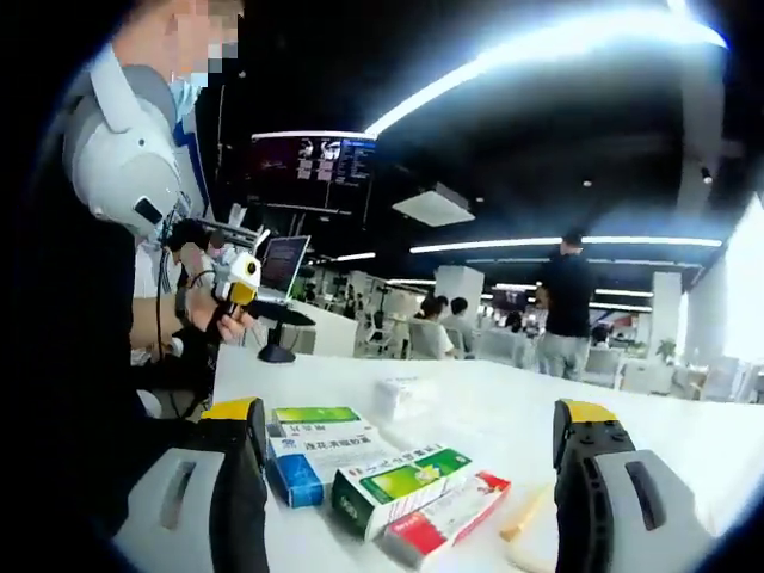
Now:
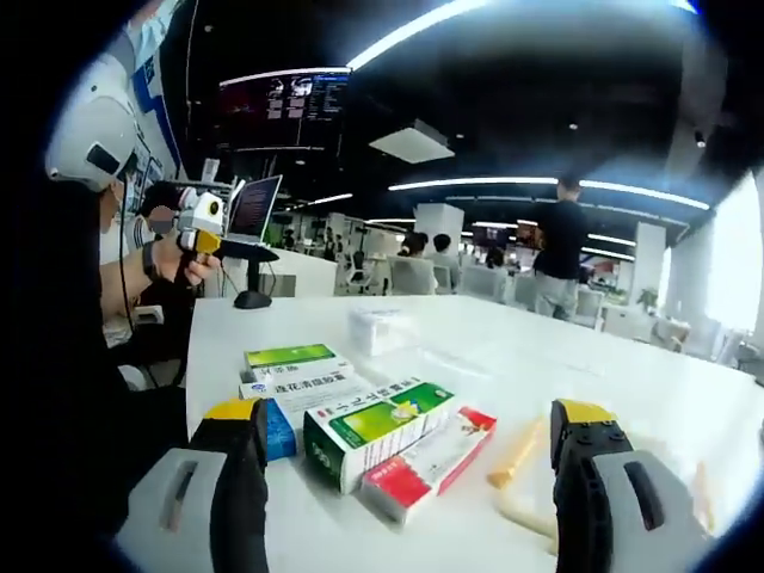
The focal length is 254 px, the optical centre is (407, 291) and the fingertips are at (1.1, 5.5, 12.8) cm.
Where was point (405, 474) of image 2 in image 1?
[424, 527]
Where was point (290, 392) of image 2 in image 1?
[319, 450]
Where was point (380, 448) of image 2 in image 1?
[404, 504]
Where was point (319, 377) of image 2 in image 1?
[346, 439]
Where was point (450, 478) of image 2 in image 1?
[466, 531]
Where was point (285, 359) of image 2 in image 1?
[313, 418]
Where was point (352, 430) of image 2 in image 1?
[380, 488]
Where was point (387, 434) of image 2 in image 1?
[411, 493]
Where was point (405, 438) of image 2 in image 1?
[426, 497]
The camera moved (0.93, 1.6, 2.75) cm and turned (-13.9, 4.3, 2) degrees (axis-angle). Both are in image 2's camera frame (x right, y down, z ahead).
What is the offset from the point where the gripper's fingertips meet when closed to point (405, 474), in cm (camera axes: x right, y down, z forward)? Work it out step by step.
In image 1: (424, 527)
Lens distortion: too large to triangulate
Depth by eye: about 14.1 cm
Right of the camera: about -0.2 cm
Down from the camera: about 12.6 cm
Offset = (right, down, depth) - fingertips = (-0.2, 12.6, 14.1) - (1.1, 5.5, 12.8) = (-1.3, 7.1, 1.3) cm
Between the fingers? no
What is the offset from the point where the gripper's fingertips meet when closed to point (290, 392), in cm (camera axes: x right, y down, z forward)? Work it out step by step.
In image 1: (319, 450)
Lens distortion: too large to triangulate
Depth by eye: about 20.9 cm
Right of the camera: about -11.1 cm
Down from the camera: about 9.6 cm
Offset = (right, down, depth) - fingertips = (-11.1, 9.6, 20.9) - (1.1, 5.5, 12.8) = (-12.2, 4.1, 8.1) cm
Between the fingers? no
